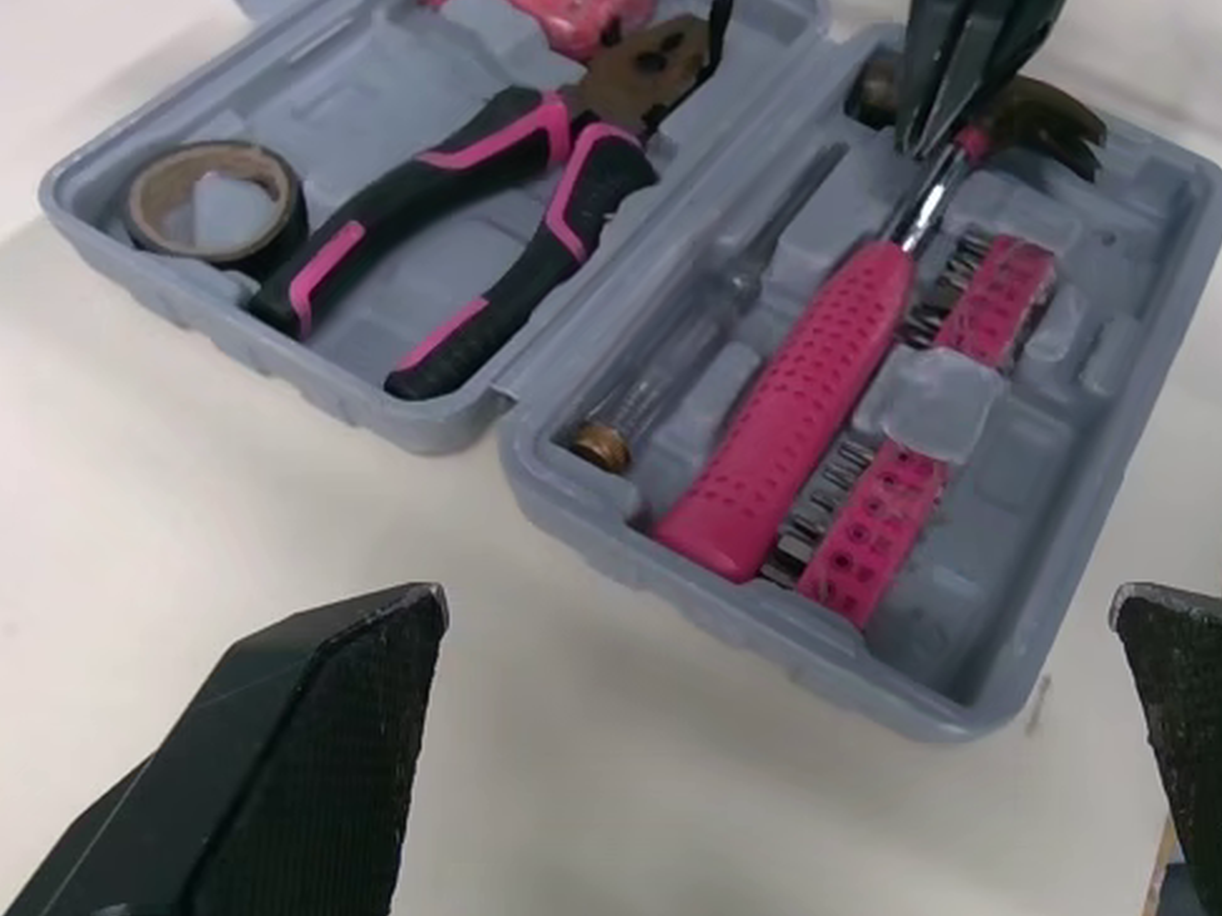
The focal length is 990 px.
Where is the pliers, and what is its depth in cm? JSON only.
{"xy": [588, 126], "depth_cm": 25.5}
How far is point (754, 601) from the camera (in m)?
0.192
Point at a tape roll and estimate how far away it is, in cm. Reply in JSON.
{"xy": [166, 184], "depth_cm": 23.8}
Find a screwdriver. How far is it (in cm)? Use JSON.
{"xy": [661, 377], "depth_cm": 22.7}
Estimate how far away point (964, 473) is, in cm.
22.6
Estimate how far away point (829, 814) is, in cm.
18.6
